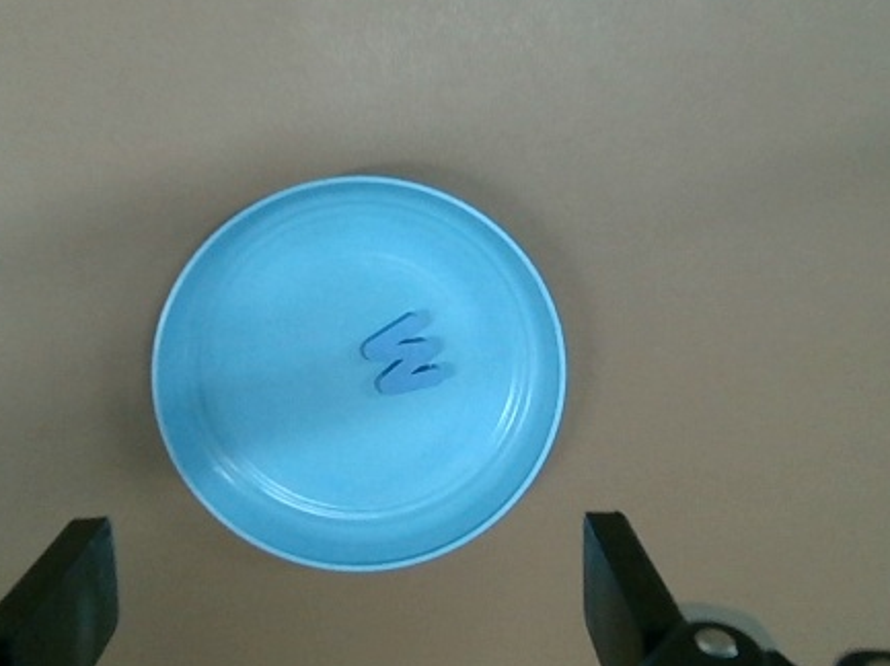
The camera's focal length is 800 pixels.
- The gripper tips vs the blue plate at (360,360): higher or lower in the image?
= lower
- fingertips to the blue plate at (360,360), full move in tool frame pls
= left by 0.008 m, down by 0.029 m, forward by 0.231 m
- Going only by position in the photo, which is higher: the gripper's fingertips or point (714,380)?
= point (714,380)
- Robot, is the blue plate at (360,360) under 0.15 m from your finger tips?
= no
